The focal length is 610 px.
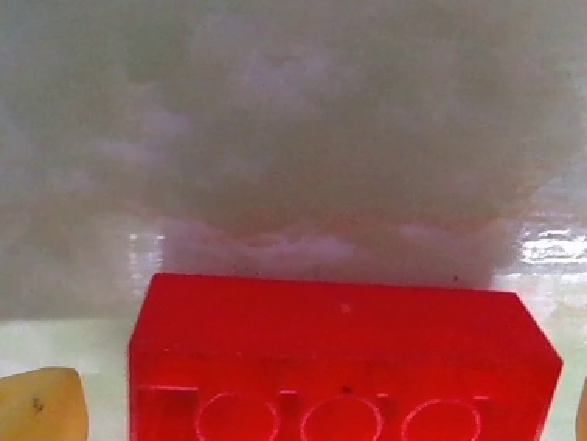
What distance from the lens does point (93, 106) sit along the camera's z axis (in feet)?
0.315

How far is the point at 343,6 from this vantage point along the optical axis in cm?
9.1

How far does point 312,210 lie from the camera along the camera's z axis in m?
0.105

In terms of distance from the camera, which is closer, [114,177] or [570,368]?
[114,177]

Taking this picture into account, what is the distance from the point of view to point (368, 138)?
0.100m

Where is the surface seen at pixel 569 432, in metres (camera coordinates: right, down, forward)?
(0.058, 0.045, 0.130)

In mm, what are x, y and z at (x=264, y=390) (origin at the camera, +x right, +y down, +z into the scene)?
(-4, 25, 92)

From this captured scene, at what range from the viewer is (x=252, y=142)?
0.100 m

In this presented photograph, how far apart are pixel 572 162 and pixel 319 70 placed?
1.86 inches

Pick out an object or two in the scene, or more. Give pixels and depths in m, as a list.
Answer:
- red brick (339, 343): 0.094 m

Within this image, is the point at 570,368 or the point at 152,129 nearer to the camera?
the point at 152,129

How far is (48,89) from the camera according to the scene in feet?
0.310

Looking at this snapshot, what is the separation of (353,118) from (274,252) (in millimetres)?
27

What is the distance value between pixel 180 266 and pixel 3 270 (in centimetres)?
3.0

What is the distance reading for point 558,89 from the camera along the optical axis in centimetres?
9.8

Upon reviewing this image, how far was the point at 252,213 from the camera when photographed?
0.345ft

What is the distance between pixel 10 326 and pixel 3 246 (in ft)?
0.053
